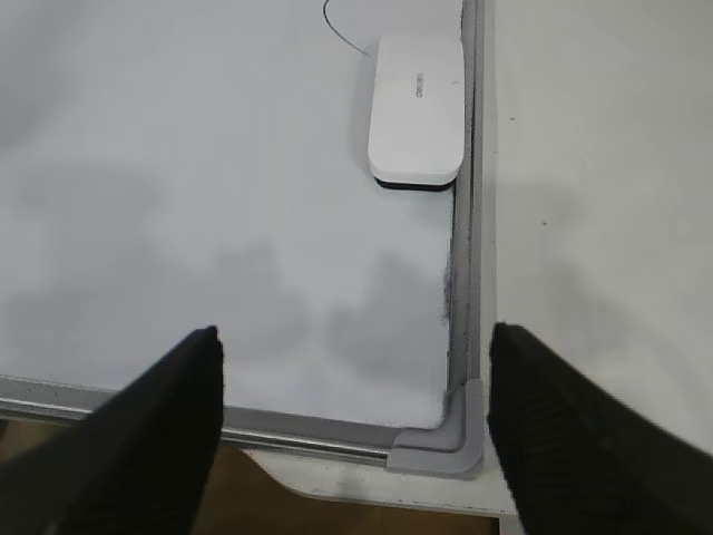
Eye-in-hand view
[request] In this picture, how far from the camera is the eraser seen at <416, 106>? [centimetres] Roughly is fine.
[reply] 36 cm
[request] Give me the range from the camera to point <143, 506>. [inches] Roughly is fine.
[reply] 3 in
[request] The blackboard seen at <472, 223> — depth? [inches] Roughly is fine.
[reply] 14 in
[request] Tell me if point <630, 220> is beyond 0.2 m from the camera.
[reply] yes
